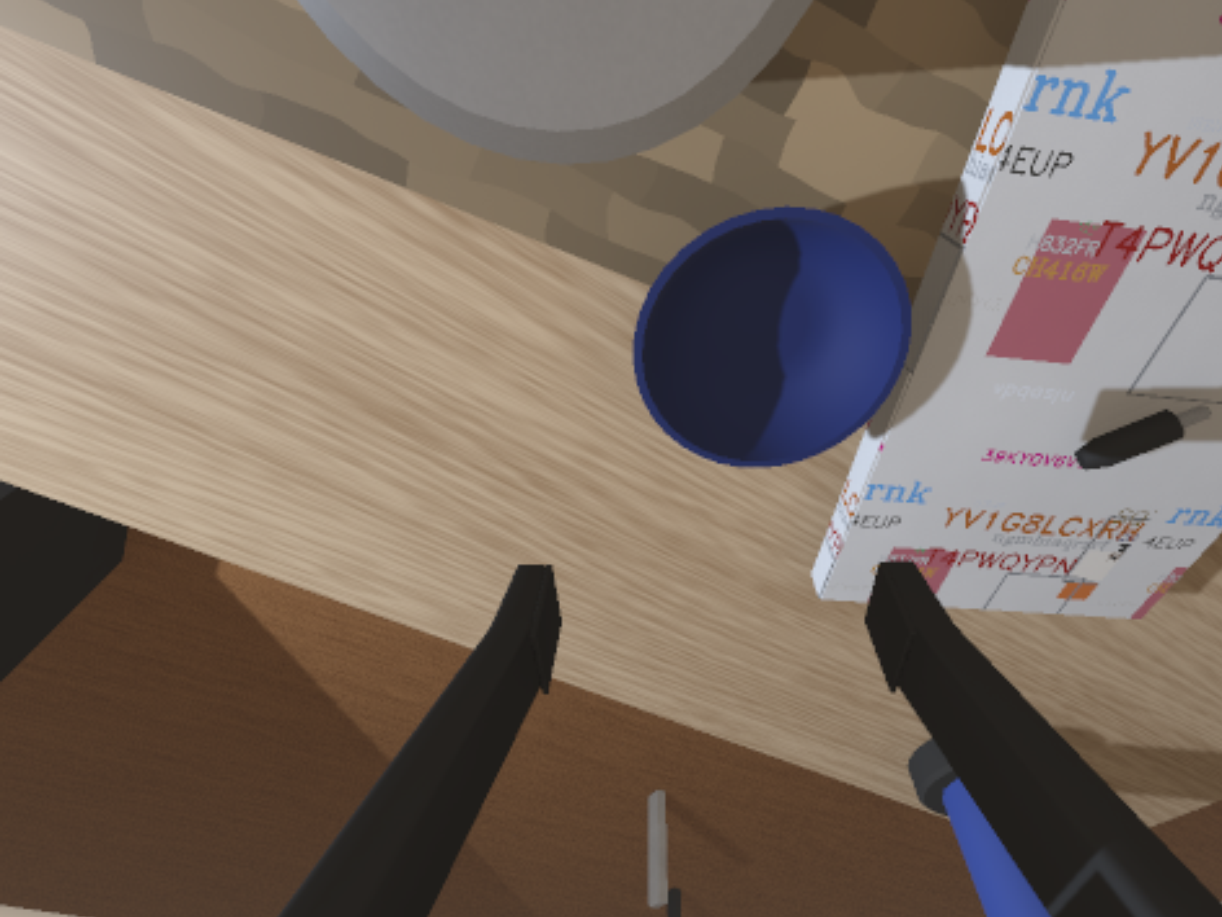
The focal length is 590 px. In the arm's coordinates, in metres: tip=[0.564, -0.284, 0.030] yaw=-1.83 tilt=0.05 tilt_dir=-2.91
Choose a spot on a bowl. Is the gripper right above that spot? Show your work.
Bowl: pixel (772, 338)
Going straight down, the gripper lands at: (691, 406)
Gap right in the image ≈ 0.030 m
Gap up in the image ≈ 0.021 m
Image right, in the arm's axes = (cos(yaw), sin(yaw)) = (cos(-1.83), sin(-1.83)) = (-0.256, -0.967)
Image up, in the arm's axes = (-sin(yaw), cos(yaw)) = (0.967, -0.256)
Move = gap right · image right + gap up · image up = 0.030 · (-0.256, -0.967) + 0.021 · (0.967, -0.256) = (0.013, -0.034) m
Goal = tip + move = (0.564, -0.284) + (0.013, -0.034) = (0.577, -0.318) m
Distance to move = √(0.013² + (-0.034)²) = 0.036 m
Lined up (within 0.02 m)? 0.036 ≥ 0.02, so no
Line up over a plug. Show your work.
Plug: pixel (1137, 439)
Going straight down, the gripper lands at: (691, 406)
Gap right in the image ≈ 0.160 m
Gap up in the image ≈ -0.011 m
Image right, in the arm's axes = (cos(yaw), sin(yaw)) = (cos(-1.83), sin(-1.83)) = (-0.256, -0.967)
Image up, in the arm's axes = (-sin(yaw), cos(yaw)) = (0.967, -0.256)
Move = gap right · image right + gap up · image up = 0.160 · (-0.256, -0.967) + (-0.011) · (0.967, -0.256) = (-0.052, -0.152) m
Goal = tip + move = (0.564, -0.284) + (-0.052, -0.152) = (0.512, -0.436) m
Distance to move = √((-0.052)² + (-0.152)²) = 0.161 m
Lined up before the move (within 0.02 m)? 0.161 ≥ 0.02, so no
